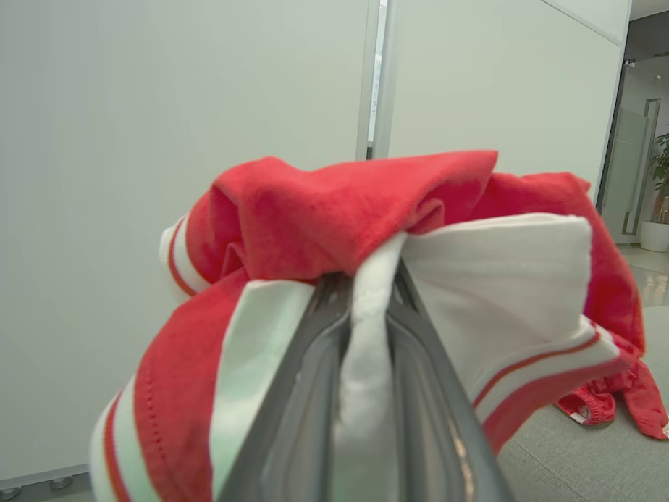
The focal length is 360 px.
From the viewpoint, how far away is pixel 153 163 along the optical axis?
0.645m

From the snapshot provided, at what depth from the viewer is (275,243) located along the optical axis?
9.1 centimetres

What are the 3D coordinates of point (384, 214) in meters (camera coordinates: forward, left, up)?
(0.083, -0.012, 0.009)

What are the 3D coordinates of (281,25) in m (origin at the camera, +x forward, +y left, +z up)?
(0.681, 0.104, 0.441)

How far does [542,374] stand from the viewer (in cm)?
10.6

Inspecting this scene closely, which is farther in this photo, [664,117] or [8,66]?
[664,117]

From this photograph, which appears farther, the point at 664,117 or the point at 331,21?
the point at 664,117

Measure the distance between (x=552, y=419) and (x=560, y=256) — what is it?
52.7cm

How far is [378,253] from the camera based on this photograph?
0.270ft

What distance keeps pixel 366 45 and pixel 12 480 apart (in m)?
1.111

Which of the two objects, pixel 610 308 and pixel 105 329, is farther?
pixel 105 329

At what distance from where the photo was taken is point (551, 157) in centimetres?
111.6

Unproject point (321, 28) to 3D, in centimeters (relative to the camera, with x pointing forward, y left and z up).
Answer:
(71.5, 2.6, 45.9)

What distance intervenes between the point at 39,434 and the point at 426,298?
85.9cm

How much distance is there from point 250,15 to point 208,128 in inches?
8.90

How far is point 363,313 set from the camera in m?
0.079

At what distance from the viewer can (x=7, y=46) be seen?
0.519 meters

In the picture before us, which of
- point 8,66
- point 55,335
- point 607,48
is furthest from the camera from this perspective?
point 607,48

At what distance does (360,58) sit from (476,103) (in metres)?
0.373

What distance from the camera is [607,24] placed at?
110.9cm

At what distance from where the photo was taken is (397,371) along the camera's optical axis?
71 millimetres

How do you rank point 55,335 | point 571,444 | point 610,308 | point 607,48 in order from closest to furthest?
point 610,308 < point 571,444 < point 55,335 < point 607,48

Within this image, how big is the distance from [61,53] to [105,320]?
45.3 centimetres
